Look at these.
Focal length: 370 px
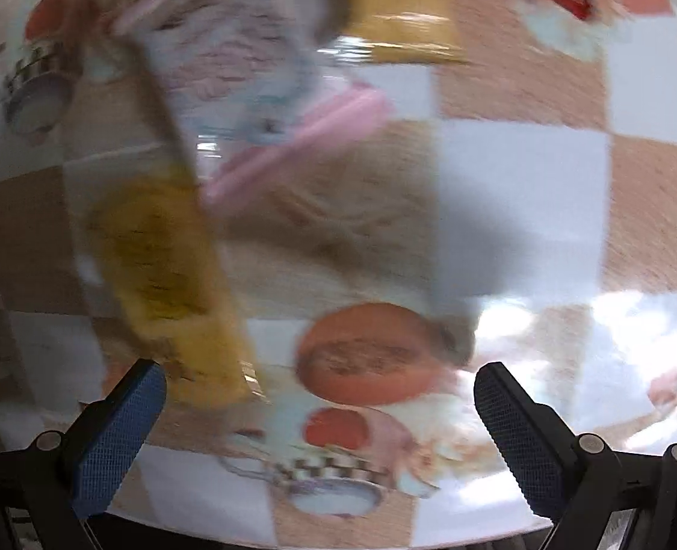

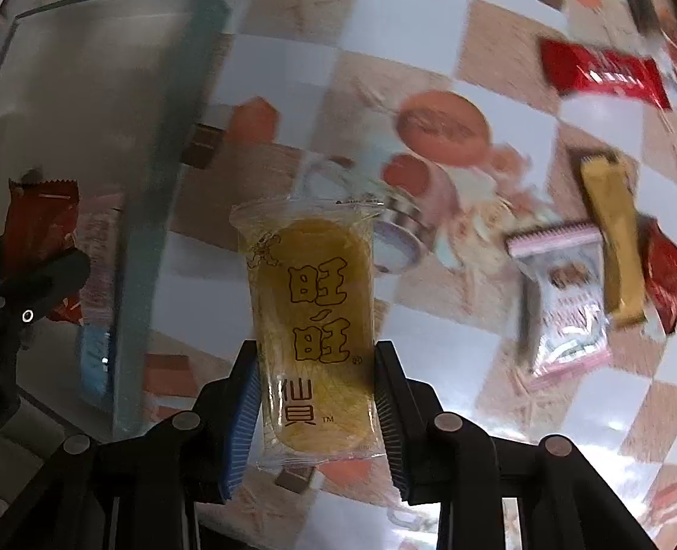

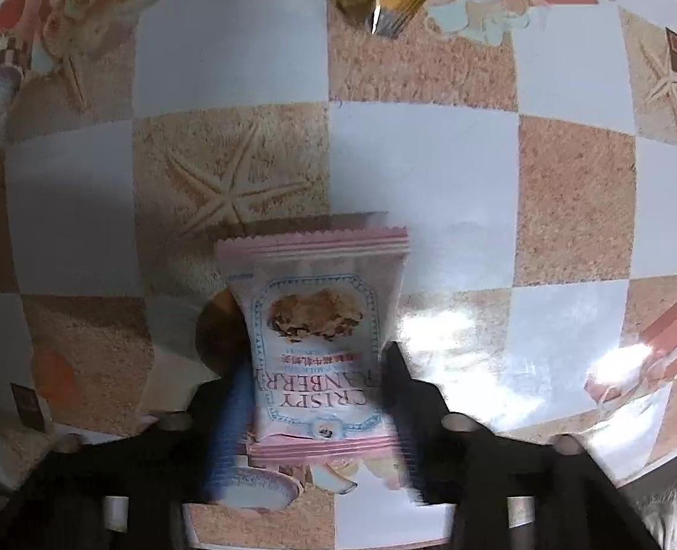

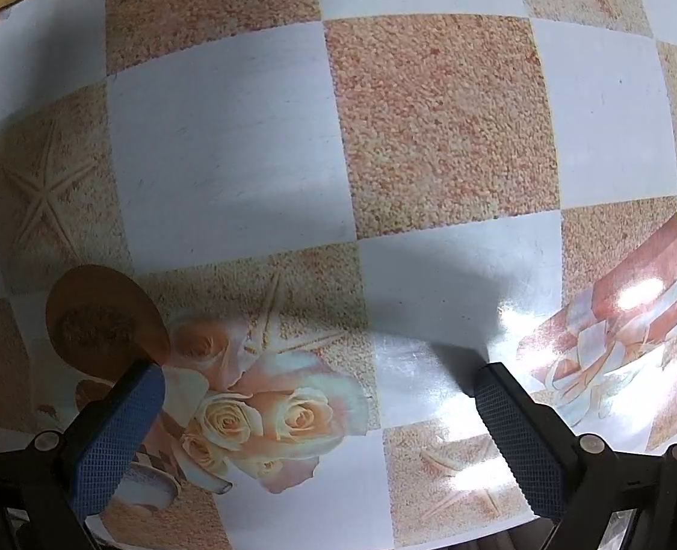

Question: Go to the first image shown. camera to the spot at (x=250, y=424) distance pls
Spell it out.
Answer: thirteen centimetres

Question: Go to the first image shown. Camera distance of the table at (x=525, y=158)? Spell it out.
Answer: nine centimetres

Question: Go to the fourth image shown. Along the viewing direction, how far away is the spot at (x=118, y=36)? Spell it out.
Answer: eight centimetres

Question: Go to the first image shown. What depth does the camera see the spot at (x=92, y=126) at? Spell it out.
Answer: nine centimetres

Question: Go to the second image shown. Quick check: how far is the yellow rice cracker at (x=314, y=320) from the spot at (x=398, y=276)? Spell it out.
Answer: nine centimetres

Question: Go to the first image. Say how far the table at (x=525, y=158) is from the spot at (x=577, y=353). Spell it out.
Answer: seven centimetres

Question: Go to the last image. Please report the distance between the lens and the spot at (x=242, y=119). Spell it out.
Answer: nine centimetres

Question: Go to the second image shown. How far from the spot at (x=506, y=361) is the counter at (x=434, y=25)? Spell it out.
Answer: nineteen centimetres

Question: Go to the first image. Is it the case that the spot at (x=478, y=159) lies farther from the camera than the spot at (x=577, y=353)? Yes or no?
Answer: no

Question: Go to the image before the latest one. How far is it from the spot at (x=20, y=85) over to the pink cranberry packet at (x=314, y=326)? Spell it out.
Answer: fourteen centimetres

